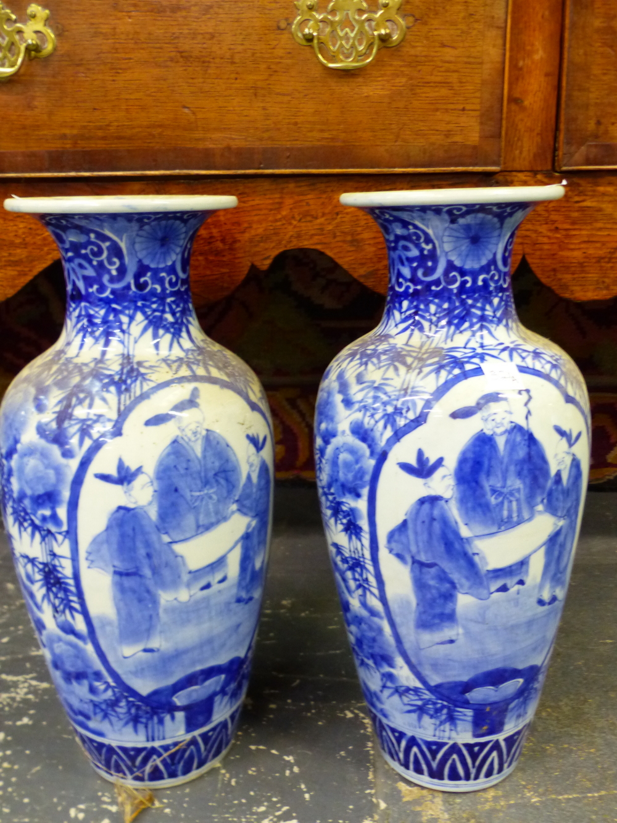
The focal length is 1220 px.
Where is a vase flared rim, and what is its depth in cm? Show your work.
Position in the image: (453, 197)
Endpoints: (340, 200), (564, 192)
Apparent size = √((564 − 340)² + (200 − 192)²) = 224 px
Actual size ≈ 17.1 cm
Distance from the camera = focal length × actual size ÷ apparent size = 1220 × 17.1 ÷ 224 = 93.1 cm
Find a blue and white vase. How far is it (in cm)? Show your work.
Position in the image: (451, 490)
Endpoints: (451, 190), (451, 791)
Apparent size = 791 − 190 = 601 px
Actual size ≈ 48.3 cm
Distance from the camera = focal length × actual size ÷ apparent size = 1220 × 48.3 ÷ 601 = 98.0 cm
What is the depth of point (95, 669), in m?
1.007
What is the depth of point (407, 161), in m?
1.057
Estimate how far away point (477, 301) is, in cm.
98.8
